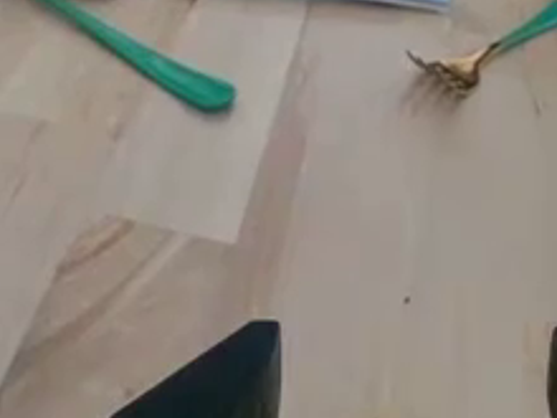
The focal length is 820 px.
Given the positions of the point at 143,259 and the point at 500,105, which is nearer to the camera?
the point at 143,259

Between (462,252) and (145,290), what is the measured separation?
10.1 centimetres

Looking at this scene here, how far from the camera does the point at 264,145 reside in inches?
10.79

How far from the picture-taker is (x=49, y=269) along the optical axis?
224 mm

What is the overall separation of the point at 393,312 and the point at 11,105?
13.5 cm

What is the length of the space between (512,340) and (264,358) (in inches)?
6.43

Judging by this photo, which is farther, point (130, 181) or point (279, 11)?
point (279, 11)

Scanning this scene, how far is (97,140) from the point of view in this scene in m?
0.260

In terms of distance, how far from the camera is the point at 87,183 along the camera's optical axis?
24.7 cm

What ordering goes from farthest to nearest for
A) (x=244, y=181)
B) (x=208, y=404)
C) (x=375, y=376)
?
1. (x=244, y=181)
2. (x=375, y=376)
3. (x=208, y=404)

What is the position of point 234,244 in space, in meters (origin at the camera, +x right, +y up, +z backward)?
(-0.012, -0.010, -0.242)

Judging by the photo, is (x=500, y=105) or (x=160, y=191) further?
(x=500, y=105)

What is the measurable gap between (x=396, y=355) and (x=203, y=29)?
152mm

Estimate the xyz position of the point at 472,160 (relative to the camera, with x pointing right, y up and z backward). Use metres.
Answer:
(0.070, 0.017, -0.291)

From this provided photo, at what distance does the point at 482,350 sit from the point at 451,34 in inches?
6.49

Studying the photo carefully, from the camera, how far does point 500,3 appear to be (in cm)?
37.8

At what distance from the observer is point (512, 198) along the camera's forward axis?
0.281 metres

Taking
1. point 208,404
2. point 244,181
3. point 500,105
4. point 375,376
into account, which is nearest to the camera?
point 208,404

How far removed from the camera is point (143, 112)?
27.4 cm

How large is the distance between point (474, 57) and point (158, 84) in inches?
5.30

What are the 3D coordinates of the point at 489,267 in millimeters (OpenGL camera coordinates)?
(68, -19, -256)

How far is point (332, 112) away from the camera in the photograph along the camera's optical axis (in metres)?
0.293

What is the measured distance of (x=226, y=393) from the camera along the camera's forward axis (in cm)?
8.1
